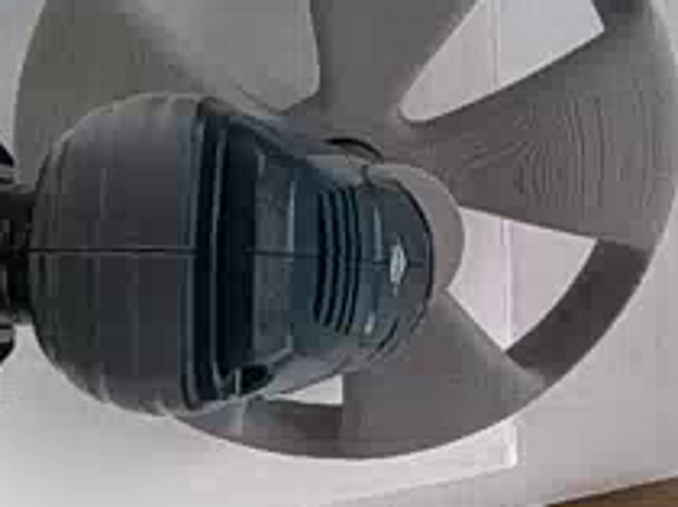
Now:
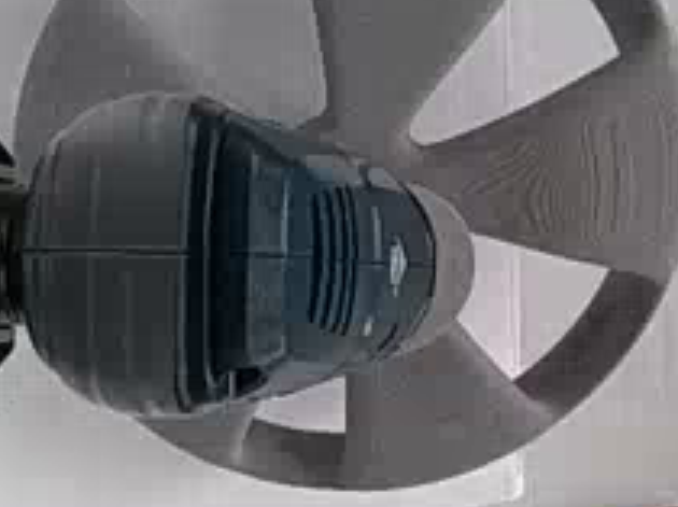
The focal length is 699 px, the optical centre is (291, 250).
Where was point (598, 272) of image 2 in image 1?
[586, 243]
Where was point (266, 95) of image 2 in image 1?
[260, 77]
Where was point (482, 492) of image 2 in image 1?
[478, 460]
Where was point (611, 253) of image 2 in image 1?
[599, 226]
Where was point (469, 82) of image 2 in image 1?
[459, 61]
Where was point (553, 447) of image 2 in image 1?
[546, 413]
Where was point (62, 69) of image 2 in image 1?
[61, 54]
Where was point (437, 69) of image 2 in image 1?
[427, 48]
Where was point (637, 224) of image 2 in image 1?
[623, 196]
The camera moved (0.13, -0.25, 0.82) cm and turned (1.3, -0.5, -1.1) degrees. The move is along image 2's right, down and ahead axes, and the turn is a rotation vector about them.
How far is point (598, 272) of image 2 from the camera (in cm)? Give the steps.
In image 1: (586, 243)
Lens distortion: small
Corrected for the turn = (586, 243) rotated by (-1.3, 0.5, 1.1) degrees = (593, 265)
Disparity in y = 265 - 272 = -7 px, too small to triangulate
Depth: about 106.5 cm
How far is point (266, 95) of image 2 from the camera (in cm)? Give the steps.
In image 1: (260, 77)
Lens distortion: small
Corrected for the turn = (260, 77) rotated by (-1.3, 0.5, 1.1) degrees = (269, 93)
Disparity in x = 269 - 266 = 3 px, too small to triangulate
Depth: about 35.9 cm
